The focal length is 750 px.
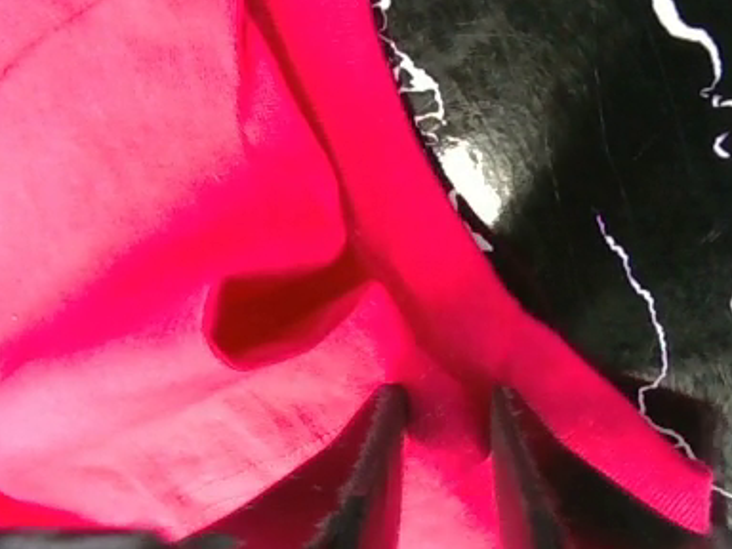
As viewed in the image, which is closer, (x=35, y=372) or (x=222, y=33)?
(x=222, y=33)

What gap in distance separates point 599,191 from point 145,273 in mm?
100

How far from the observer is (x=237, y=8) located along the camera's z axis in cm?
13.0

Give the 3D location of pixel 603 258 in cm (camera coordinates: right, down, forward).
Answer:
(4.1, -0.3, 12.7)

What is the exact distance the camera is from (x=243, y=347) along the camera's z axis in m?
0.156

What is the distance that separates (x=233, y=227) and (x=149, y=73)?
3.2cm

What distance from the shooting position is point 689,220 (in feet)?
0.384

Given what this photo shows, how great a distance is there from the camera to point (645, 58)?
0.356 feet

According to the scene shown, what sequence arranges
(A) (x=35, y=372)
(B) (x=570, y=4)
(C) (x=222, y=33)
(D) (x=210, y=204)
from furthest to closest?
(A) (x=35, y=372) → (D) (x=210, y=204) → (C) (x=222, y=33) → (B) (x=570, y=4)

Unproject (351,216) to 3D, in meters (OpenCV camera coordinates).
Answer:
(-0.002, -0.011, 0.142)

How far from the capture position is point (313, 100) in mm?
136

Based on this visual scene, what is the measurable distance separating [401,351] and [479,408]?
2.0 cm

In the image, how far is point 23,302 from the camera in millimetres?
200

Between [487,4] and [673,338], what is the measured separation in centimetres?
6.6

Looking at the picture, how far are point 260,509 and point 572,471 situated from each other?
40 millimetres

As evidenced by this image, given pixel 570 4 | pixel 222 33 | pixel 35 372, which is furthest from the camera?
pixel 35 372

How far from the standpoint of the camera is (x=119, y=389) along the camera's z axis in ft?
0.572

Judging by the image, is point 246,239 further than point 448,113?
Yes

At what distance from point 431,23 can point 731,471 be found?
0.100m

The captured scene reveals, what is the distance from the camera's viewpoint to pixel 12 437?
0.681 ft

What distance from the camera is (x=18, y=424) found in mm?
202

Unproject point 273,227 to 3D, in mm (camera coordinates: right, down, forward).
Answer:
(-17, -9, 148)

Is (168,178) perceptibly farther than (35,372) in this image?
No
